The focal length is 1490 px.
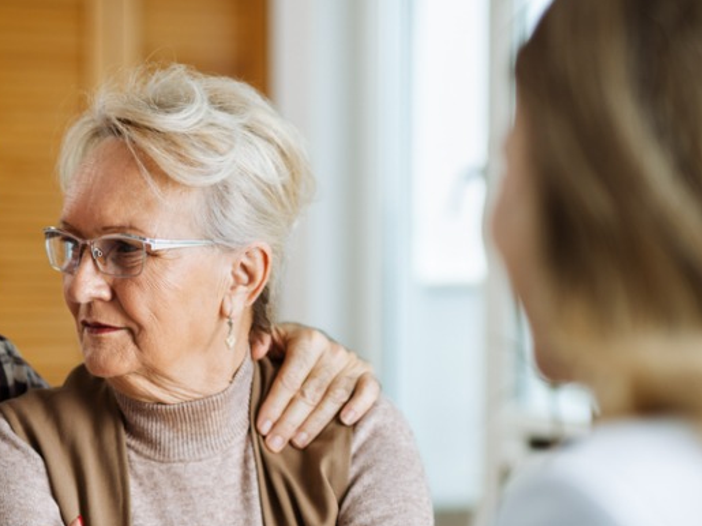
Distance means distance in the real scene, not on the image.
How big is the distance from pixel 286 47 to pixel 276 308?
3.68m

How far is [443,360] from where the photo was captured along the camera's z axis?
203 inches

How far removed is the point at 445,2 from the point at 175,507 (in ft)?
12.2

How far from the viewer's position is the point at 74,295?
5.73 feet

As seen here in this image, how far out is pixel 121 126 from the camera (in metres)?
1.77

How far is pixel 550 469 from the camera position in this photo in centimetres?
71

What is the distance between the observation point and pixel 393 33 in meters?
5.47

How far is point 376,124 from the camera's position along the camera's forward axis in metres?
5.44

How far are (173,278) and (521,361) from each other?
9.52 feet

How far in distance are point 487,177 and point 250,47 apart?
1624 millimetres

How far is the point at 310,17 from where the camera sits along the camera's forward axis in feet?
17.9

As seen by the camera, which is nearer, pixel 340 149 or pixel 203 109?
pixel 203 109

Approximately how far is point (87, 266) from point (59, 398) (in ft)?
0.53

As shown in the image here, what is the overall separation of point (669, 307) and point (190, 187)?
1057mm

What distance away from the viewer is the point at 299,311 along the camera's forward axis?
18.0 ft

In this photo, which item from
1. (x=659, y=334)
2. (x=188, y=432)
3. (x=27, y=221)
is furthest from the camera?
(x=27, y=221)

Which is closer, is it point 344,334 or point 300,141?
point 300,141

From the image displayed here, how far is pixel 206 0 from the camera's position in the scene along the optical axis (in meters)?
5.54

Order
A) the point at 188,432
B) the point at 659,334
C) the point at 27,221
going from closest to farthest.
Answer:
1. the point at 659,334
2. the point at 188,432
3. the point at 27,221

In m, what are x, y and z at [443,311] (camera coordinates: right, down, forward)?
(0.32, 0.17, 5.17)

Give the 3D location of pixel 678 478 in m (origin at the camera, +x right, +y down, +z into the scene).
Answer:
(0.16, 0.10, 0.71)

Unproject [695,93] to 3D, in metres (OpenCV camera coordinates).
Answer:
(0.18, -0.09, 0.79)

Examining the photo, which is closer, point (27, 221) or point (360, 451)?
point (360, 451)
